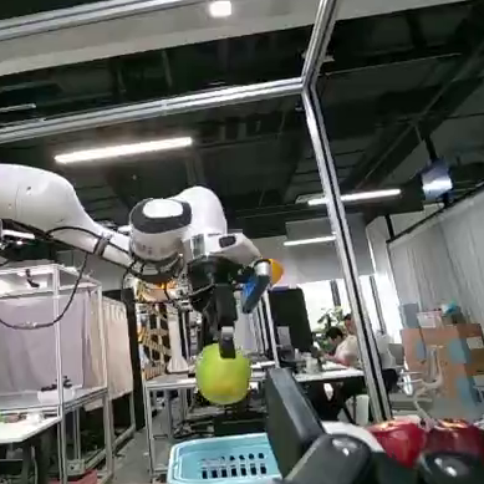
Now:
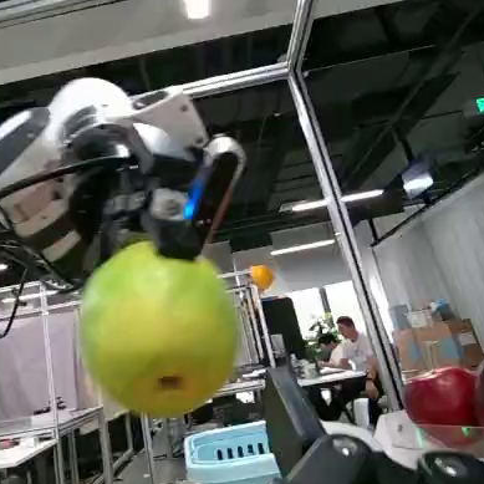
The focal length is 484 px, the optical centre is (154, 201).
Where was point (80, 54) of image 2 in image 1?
[103, 46]
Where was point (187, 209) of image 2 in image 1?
moved
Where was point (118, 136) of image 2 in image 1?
moved
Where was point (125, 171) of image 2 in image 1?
moved
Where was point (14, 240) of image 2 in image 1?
moved
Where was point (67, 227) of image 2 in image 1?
moved
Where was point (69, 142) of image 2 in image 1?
moved
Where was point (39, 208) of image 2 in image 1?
moved
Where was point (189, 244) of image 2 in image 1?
moved
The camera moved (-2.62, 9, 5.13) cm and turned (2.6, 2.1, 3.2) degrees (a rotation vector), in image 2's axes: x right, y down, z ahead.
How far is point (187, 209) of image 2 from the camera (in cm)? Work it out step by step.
In image 1: it moved, so can't triangulate
Estimated depth ~ 25.4 cm
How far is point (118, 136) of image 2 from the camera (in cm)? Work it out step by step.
In image 1: it moved, so can't triangulate
Estimated depth ~ 30.3 cm
